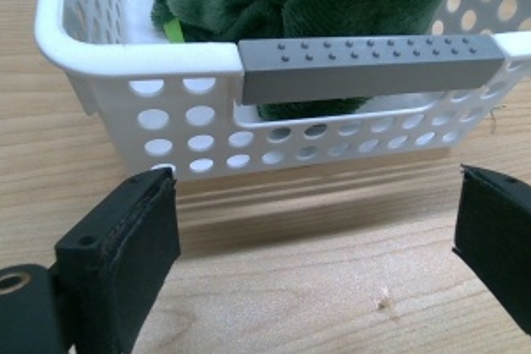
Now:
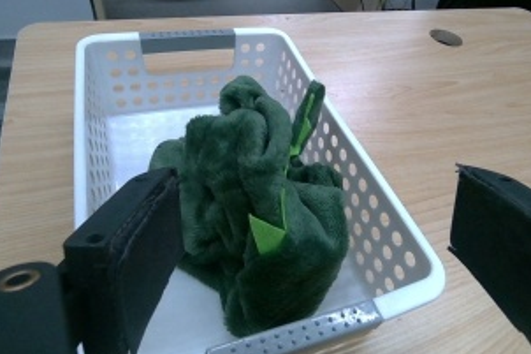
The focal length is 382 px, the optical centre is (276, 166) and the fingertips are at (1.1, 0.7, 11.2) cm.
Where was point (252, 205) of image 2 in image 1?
out of view
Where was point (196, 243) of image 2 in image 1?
[223, 8]
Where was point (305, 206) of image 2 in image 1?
out of view
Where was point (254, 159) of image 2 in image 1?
out of view
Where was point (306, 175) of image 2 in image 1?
out of view
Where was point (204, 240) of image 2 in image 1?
[236, 2]
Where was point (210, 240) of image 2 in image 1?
[244, 2]
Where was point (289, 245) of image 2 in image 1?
out of view
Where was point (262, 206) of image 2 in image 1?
out of view
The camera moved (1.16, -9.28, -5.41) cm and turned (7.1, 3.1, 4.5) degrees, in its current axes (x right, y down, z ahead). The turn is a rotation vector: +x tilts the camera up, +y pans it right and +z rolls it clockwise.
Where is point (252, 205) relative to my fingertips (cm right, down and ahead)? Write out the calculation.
Same point in image 1: out of view, so can't triangulate
Depth by eye ≈ 18.6 cm
Right of the camera = (x - centre x) * depth / focal length = (252 - 276) * 18.6 / 382 = -1.2 cm
Down from the camera = (y - centre y) * depth / focal length = (205 - 166) * 18.6 / 382 = 1.9 cm
Offset = (right, down, depth) - fingertips = (-1.2, 1.9, 18.6) - (1.1, 0.7, 11.2) = (-2.3, 1.2, 7.4) cm
Would closing now pinch that exact spot? no
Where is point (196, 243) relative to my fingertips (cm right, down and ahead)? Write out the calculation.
Same point in image 1: (223, 8)
Lens distortion: small
With the camera's turn undone = (223, 8) rotated by (-7.1, -3.1, -4.5) degrees = (194, 65)
Parallax in y = 65 - 243 = -178 px
Pixels from centre = 65 - 166 = -101 px
Depth = (focal length * move down - pixels from centre * move ahead) / parallax = (382 * (-9.28) - (-101) * (-5.41)) / (-178) = (-3544.96 - 546.41) / (-178) = -4091.37 / (-178) = 23.0 cm
Right of the camera = (x - centre x) * depth / focal length = (196 - 276) * 23.0 / 382 = -4.8 cm
Down from the camera = (y - centre y) * depth / focal length = (243 - 166) * 23.0 / 382 = 4.6 cm
Offset = (right, down, depth) - fingertips = (-4.8, 4.6, 23.0) - (1.1, 0.7, 11.2) = (-5.9, 3.9, 11.8) cm
Would closing now pinch that exact spot? no
